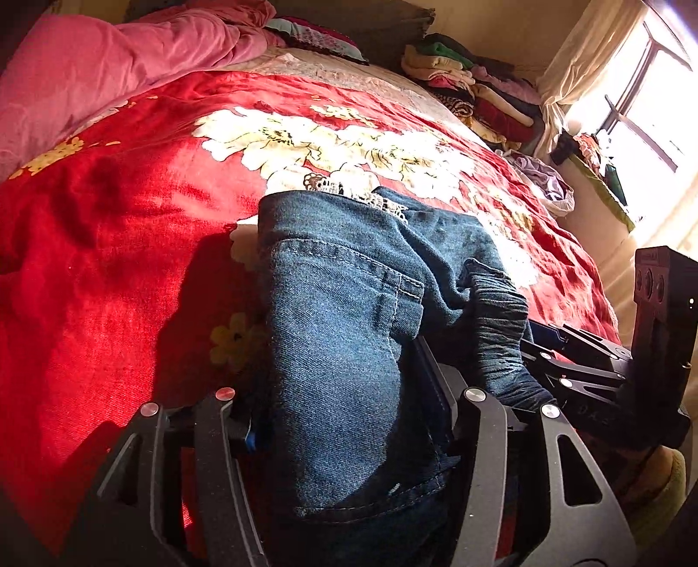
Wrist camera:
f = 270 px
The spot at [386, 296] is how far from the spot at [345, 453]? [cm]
6 centimetres.
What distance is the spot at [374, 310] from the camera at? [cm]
10 centimetres.
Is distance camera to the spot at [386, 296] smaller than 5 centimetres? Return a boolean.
False
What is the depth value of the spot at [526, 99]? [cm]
120 centimetres.
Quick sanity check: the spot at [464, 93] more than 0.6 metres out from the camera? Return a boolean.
True
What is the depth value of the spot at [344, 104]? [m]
0.39 metres.
